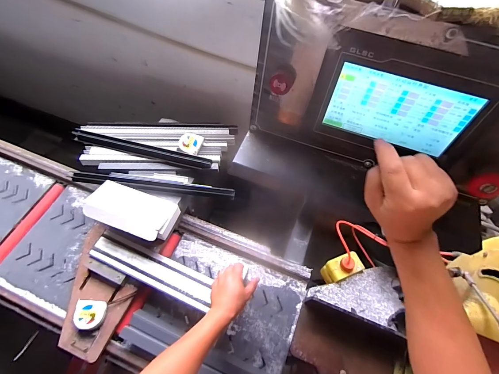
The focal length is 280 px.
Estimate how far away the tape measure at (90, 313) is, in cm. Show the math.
Edge pixels: (73, 314), (105, 314)
Real size ≈ 8.1 cm
Apparent size = 105 − 73 = 32 px
Depth = focal length × real size / apparent size = 280 × 8.1 / 32 = 70.9 cm
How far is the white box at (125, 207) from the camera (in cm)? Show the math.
Edge pixels: (90, 194), (173, 227)
Real size ≈ 24.0 cm
Apparent size = √((173 − 90)² + (227 − 194)²) = 89 px
Depth = focal length × real size / apparent size = 280 × 24.0 / 89 = 75.5 cm
